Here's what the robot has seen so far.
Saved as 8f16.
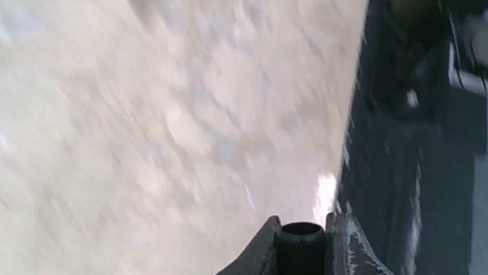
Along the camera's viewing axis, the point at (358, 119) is 41.2 centimetres out.
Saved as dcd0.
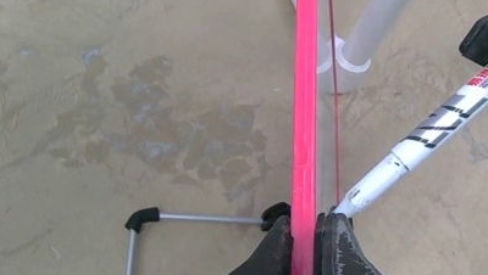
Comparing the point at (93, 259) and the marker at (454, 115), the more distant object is the point at (93, 259).
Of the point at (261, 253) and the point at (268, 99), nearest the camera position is the point at (261, 253).
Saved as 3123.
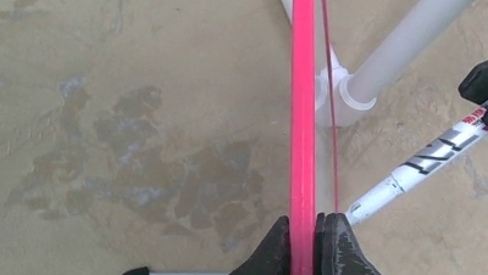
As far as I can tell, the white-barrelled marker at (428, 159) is 18.0 centimetres from the camera.
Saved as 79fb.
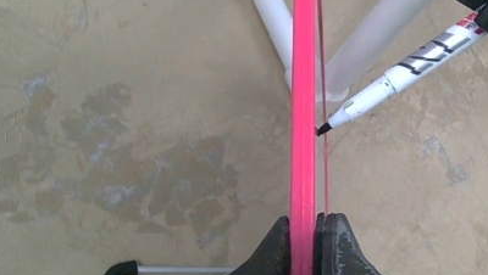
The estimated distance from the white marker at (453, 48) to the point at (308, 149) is 8.9 centimetres.
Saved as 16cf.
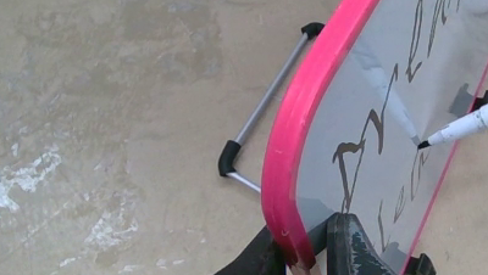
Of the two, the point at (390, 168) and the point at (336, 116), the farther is the point at (390, 168).
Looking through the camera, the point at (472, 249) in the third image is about 44.4 centimetres away.
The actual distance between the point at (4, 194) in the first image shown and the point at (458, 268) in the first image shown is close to 30.8 centimetres.
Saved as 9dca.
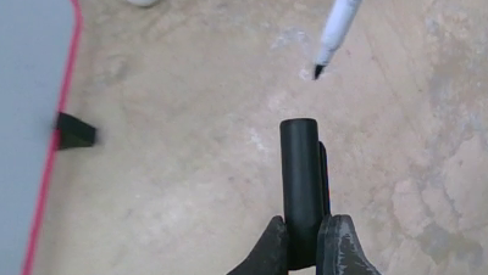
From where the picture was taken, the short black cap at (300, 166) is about 14.4 centimetres away.
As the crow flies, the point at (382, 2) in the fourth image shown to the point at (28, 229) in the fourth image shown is 27.7 centimetres.
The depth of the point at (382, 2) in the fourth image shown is 33.3 centimetres.
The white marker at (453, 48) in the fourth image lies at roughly 18.5 centimetres from the camera.
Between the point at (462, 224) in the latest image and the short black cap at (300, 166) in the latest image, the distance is 26.5 centimetres.
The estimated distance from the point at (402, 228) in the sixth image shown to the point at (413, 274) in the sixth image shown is 3.4 centimetres.
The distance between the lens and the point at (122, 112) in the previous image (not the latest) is 39.7 centimetres.
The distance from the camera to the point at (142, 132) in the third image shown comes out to 42.1 centimetres.
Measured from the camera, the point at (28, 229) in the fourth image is 37.7 centimetres away.
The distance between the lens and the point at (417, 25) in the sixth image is 44.2 centimetres.
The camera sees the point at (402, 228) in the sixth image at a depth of 36.3 centimetres.
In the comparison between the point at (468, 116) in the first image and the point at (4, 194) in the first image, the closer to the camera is the point at (4, 194) in the first image.
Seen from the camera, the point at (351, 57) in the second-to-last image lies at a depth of 11.3 centimetres.
